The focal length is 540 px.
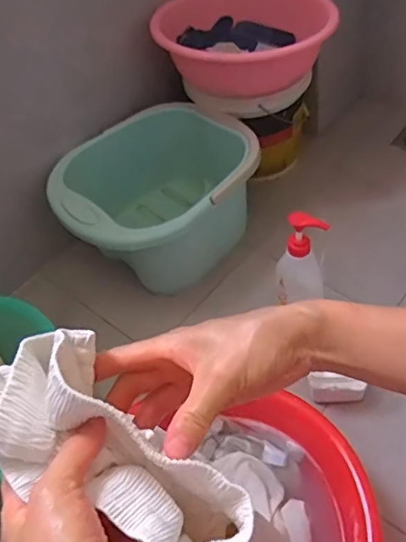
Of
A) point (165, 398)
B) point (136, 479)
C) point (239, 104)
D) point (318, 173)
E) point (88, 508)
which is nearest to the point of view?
point (88, 508)

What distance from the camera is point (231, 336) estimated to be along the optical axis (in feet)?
1.193

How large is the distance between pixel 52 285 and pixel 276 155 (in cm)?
55.4

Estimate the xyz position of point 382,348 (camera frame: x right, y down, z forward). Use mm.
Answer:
(117, 50, 346)

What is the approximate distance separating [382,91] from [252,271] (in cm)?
66.2

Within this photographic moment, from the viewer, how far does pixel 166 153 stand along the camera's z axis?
3.766 feet

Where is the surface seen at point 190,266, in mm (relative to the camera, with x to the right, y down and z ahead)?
(-24, -11, 1075)

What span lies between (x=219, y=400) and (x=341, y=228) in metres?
0.805

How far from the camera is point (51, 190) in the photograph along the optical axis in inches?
37.81

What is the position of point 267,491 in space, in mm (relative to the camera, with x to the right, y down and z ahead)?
(85, 286, 713)

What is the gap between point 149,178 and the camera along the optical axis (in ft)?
3.856

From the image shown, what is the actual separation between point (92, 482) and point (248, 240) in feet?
2.700

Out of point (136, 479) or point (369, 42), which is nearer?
point (136, 479)

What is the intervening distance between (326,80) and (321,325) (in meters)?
1.213

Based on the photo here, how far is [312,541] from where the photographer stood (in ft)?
2.240

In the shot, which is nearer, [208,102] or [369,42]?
[208,102]

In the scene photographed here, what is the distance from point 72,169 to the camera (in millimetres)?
1137

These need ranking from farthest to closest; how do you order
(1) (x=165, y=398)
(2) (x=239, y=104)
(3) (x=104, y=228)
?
(2) (x=239, y=104) > (3) (x=104, y=228) > (1) (x=165, y=398)

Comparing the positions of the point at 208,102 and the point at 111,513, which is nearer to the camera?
the point at 111,513

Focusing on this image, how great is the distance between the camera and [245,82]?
0.999 m

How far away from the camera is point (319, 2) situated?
1015mm

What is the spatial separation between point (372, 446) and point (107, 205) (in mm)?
730

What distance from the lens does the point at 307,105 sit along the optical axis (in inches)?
46.82
